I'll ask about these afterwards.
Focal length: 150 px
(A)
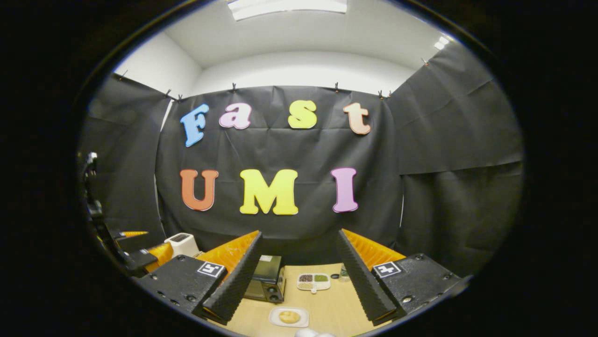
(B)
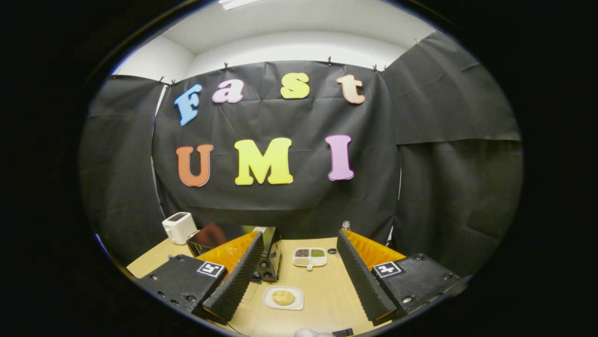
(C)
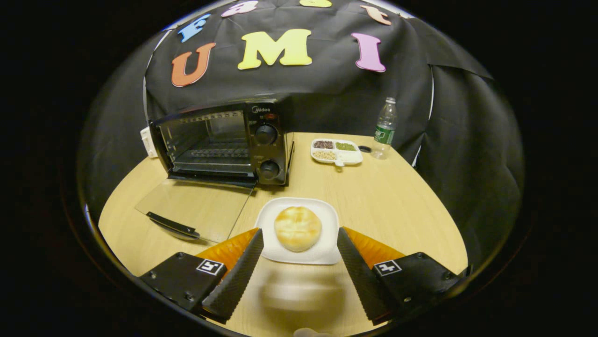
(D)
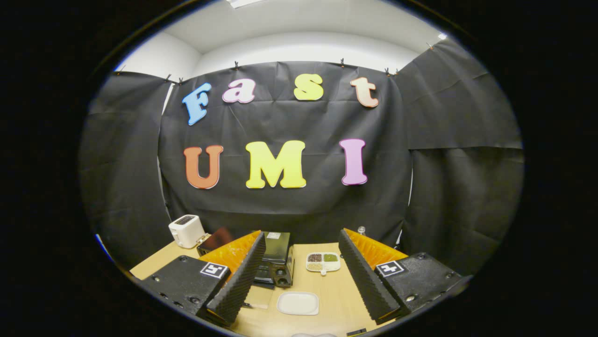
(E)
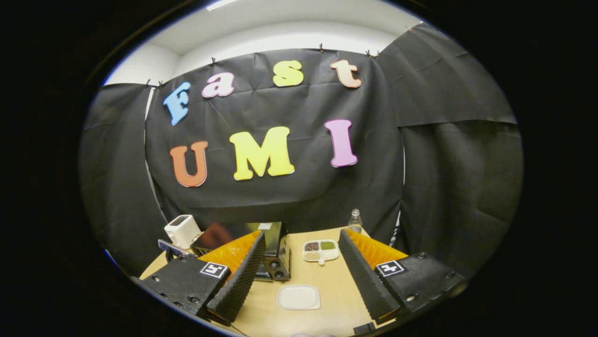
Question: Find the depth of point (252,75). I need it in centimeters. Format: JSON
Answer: {"result_cm": 75.7}

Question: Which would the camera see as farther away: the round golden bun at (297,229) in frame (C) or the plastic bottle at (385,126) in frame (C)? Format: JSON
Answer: {"result": "plastic bottle"}

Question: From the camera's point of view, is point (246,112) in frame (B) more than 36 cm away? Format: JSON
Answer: {"result": true}

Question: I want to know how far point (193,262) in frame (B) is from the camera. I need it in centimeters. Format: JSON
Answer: {"result_cm": 6.0}

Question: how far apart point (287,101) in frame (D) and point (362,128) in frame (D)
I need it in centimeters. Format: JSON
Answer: {"result_cm": 52.2}

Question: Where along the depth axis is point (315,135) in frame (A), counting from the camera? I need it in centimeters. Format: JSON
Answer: {"result_cm": 96.4}

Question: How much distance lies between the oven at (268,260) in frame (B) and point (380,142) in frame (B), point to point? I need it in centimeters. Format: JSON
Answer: {"result_cm": 97.6}

